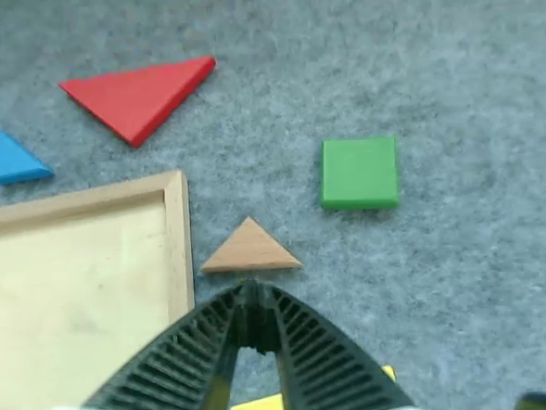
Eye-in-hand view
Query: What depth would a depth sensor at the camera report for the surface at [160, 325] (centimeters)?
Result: 19.5 centimeters
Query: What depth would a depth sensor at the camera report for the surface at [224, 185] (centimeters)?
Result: 21.9 centimeters
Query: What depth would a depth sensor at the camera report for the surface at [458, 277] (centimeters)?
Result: 18.1 centimeters
